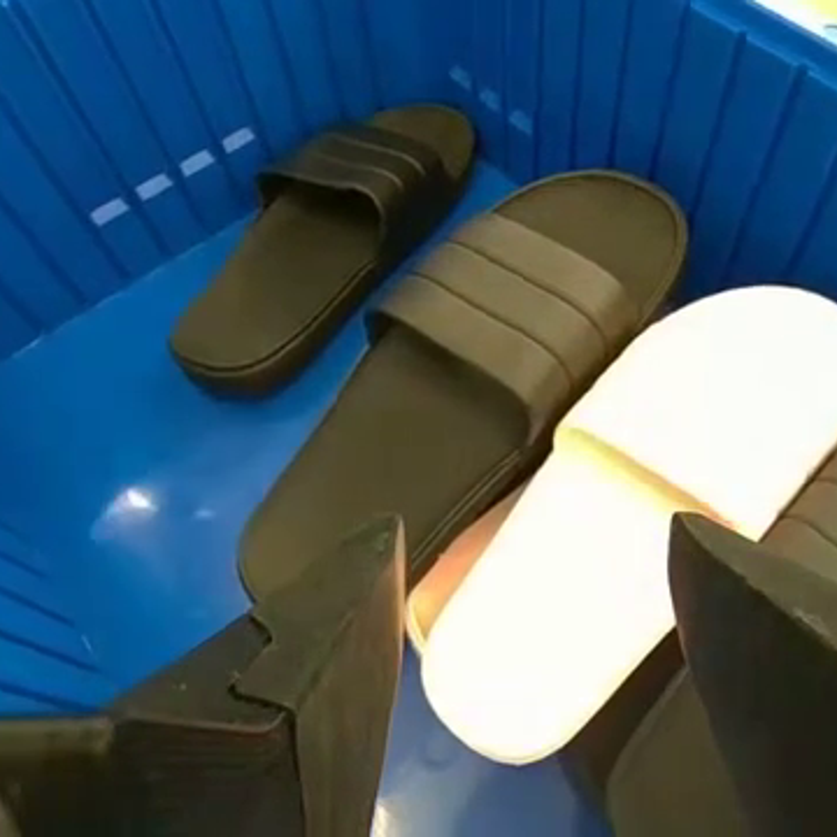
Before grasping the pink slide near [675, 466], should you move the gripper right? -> Yes
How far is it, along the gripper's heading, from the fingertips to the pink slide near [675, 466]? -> That'd be 189mm.
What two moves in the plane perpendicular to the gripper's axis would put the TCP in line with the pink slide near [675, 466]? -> Shift 68mm right and 73mm down.
